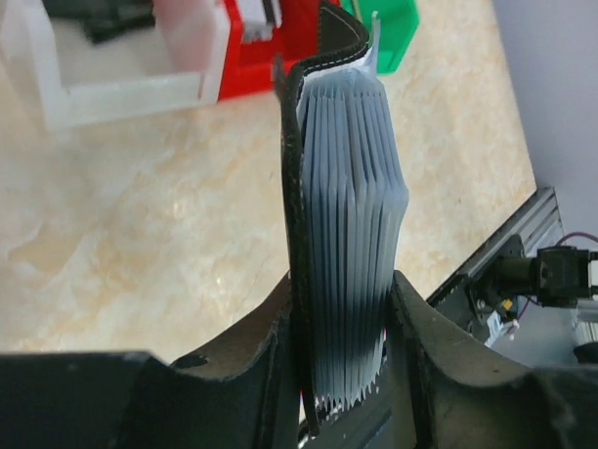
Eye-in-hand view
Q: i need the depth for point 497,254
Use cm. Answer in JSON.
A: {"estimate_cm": 65.9}
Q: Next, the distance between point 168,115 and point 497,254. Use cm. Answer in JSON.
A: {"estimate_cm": 54.5}
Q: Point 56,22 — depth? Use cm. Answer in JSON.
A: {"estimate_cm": 30.5}
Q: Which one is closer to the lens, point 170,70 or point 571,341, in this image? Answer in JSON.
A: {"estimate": "point 170,70"}
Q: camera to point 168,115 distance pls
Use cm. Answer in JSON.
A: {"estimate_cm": 35.3}
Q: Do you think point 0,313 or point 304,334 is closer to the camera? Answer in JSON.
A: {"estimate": "point 304,334"}
